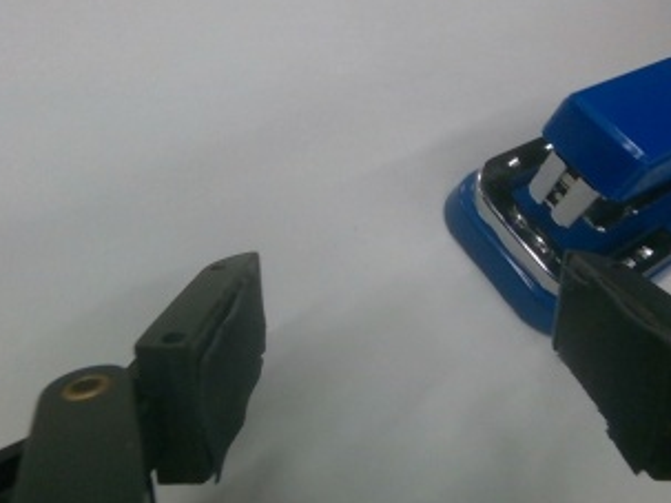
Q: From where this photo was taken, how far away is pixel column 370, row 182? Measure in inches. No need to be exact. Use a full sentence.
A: Pixel column 370, row 182 lies at roughly 6 inches from the camera.
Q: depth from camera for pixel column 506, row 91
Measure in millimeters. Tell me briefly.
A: Pixel column 506, row 91 sits 184 millimeters from the camera.
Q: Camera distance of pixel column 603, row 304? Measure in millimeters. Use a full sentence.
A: Seen from the camera, pixel column 603, row 304 lies at a depth of 77 millimeters.
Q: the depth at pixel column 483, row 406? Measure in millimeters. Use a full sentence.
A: The distance between the lens and pixel column 483, row 406 is 116 millimeters.
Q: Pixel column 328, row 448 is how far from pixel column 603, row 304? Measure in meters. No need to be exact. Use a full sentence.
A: The actual distance between pixel column 603, row 304 and pixel column 328, row 448 is close to 0.07 meters.
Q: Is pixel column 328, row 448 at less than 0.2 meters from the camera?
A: Yes
